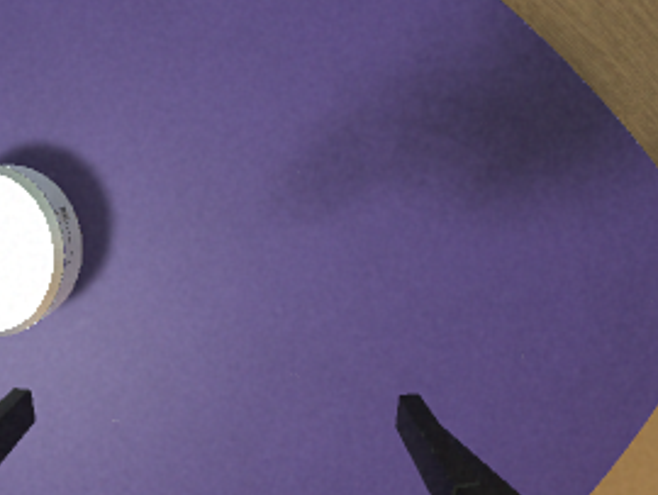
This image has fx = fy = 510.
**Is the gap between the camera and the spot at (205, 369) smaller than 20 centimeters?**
no

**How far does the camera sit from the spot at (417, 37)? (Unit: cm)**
25.1 centimeters

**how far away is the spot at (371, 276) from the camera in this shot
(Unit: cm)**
26.2 centimeters

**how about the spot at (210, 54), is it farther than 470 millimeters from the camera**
no

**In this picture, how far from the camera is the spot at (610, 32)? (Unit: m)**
1.255 meters

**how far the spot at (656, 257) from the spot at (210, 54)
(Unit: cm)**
29.7 centimeters

